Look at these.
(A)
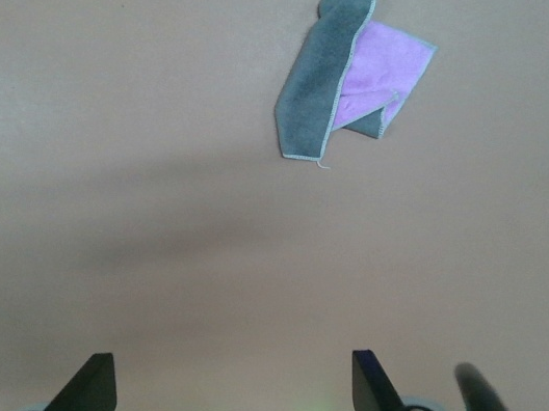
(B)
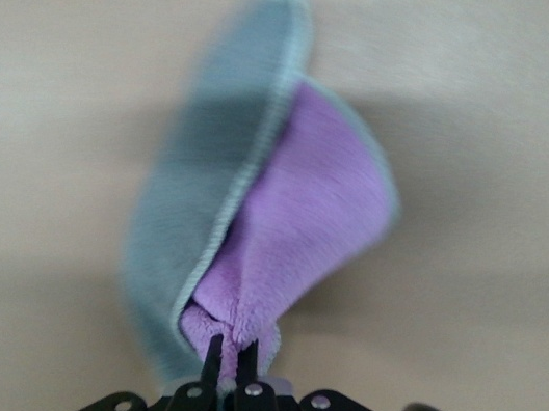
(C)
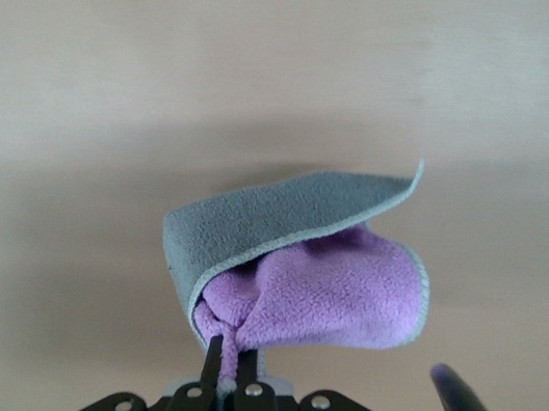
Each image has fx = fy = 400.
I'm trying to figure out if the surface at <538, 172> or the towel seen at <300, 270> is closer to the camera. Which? Comparing the surface at <538, 172> and the towel seen at <300, 270>, the smaller distance from the camera belongs to the towel seen at <300, 270>.
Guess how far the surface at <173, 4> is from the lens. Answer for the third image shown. In camera coordinates, the surface at <173, 4> has a depth of 37.8 centimetres.
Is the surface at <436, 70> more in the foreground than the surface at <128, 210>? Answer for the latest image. yes
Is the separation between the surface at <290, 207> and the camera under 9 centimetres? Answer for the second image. no
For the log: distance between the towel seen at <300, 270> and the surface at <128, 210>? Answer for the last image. Between the towel seen at <300, 270> and the surface at <128, 210>, the distance is 32.8 centimetres.
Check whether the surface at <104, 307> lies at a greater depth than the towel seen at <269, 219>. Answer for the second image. yes
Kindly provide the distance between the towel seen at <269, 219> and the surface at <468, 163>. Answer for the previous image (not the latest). The straight-line distance between the towel seen at <269, 219> and the surface at <468, 163> is 10.2 centimetres.
